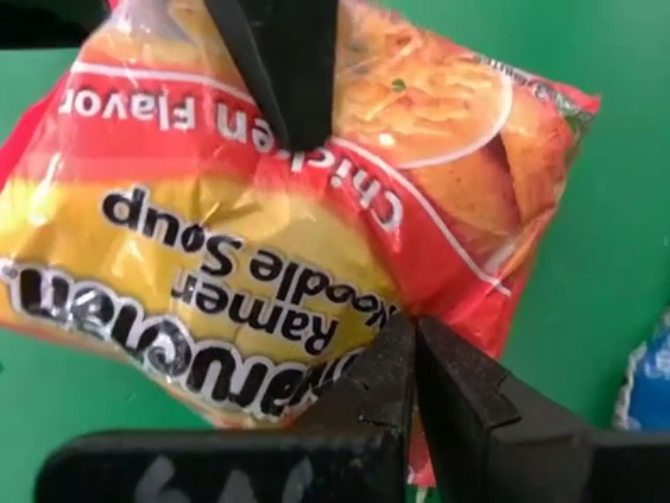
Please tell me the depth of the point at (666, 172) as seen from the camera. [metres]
The depth is 0.128 m.
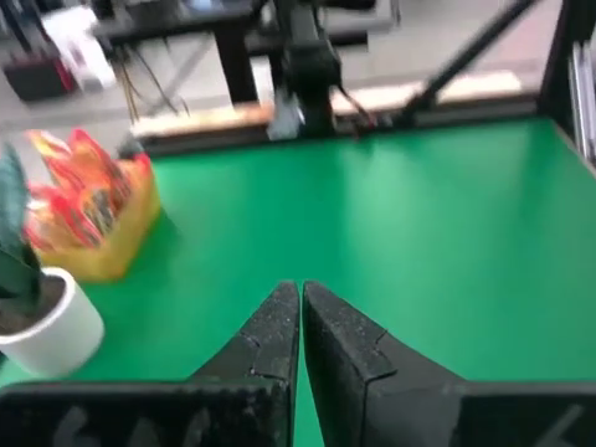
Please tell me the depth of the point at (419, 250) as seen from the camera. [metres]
The depth is 0.477 m.
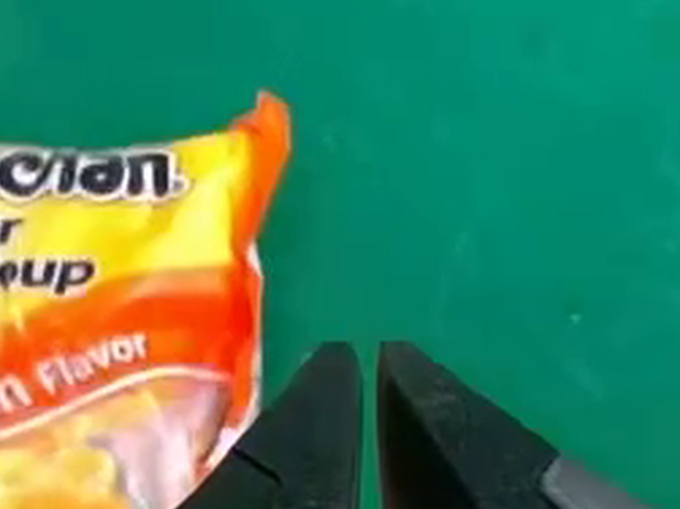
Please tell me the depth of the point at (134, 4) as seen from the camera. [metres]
The depth is 0.225 m.
